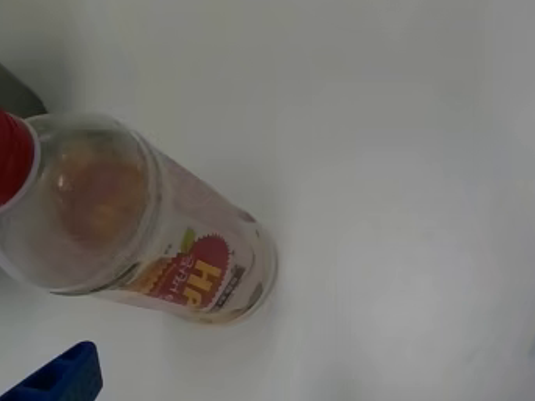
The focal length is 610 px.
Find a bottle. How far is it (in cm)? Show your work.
Position in the image: (119, 227)
Opposite edges: (98, 293), (130, 129)
Size in pixels = √((130 - 98)² + (293 - 129)²) = 167 px
True size ≈ 6.0 cm
Distance from the camera = focal length × true size / size in pixels = 610 × 6.0 / 167 = 21.9 cm
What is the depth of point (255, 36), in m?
0.40
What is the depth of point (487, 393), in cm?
30.9
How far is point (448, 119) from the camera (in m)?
0.36
